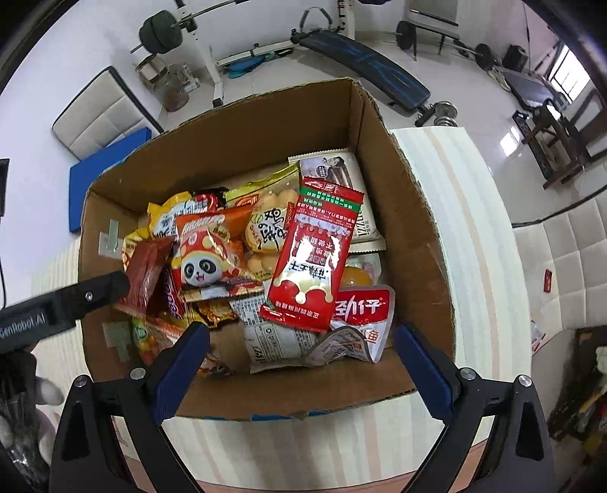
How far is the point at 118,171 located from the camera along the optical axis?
19.9cm

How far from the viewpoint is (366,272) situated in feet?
0.736

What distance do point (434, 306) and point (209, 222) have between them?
0.647 ft

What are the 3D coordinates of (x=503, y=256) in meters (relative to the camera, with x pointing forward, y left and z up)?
(0.232, -0.271, 0.002)

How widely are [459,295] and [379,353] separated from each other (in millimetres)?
131

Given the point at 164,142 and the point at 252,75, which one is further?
the point at 252,75

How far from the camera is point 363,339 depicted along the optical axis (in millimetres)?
191

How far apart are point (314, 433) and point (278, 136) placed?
0.343 meters

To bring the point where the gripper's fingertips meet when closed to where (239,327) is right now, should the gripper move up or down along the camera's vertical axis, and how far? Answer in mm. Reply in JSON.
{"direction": "down", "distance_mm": 42}

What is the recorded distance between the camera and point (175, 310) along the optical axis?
0.726 ft

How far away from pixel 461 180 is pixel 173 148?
0.361 m

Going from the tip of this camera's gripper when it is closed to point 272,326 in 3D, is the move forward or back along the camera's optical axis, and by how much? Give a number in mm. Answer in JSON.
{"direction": "forward", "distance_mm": 86}

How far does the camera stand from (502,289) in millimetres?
224

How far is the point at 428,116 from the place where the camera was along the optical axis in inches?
41.47

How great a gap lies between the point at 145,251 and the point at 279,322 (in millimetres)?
154

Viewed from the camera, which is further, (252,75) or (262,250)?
(252,75)

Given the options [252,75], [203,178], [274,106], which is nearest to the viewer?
[274,106]

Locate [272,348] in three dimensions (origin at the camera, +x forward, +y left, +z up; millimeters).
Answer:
(219, 28, -89)

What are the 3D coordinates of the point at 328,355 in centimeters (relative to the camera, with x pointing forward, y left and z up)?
(21.5, -2.6, -9.4)

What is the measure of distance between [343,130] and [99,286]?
0.895 feet

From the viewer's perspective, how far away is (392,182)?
18.0cm

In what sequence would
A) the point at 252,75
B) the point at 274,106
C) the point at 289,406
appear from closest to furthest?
the point at 289,406 < the point at 274,106 < the point at 252,75

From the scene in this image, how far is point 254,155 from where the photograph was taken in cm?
25.7

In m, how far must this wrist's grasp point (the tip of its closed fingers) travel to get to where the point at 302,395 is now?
0.070

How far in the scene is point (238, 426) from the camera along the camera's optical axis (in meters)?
0.232

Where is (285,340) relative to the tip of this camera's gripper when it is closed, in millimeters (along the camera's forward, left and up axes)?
(88, 17, -42)
